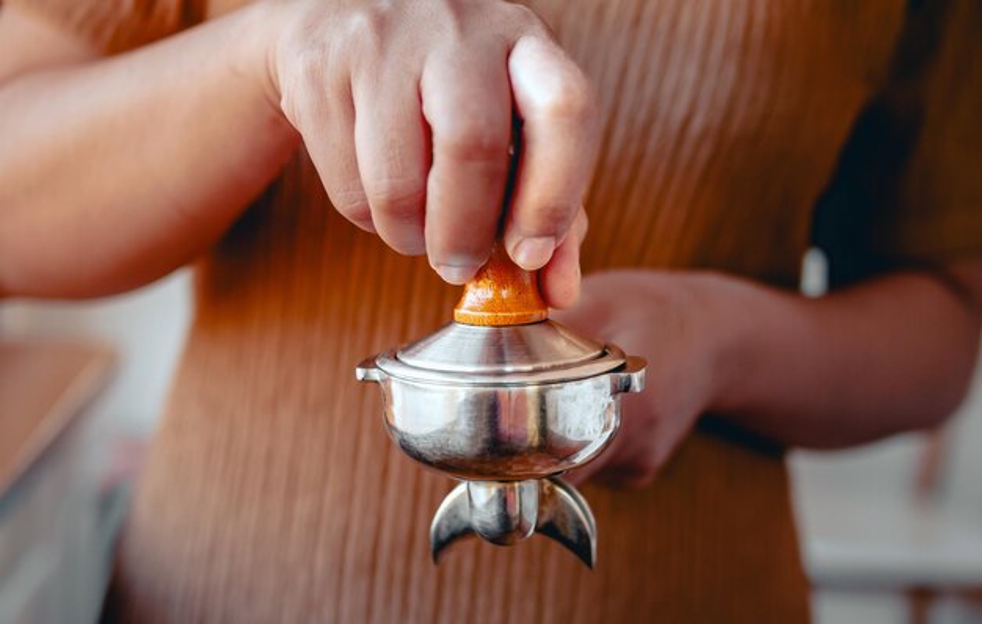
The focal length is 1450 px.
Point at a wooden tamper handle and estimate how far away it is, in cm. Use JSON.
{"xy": [501, 295], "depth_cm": 42.7}
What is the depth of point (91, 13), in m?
0.602
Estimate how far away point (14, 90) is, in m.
0.588
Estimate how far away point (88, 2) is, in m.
0.600
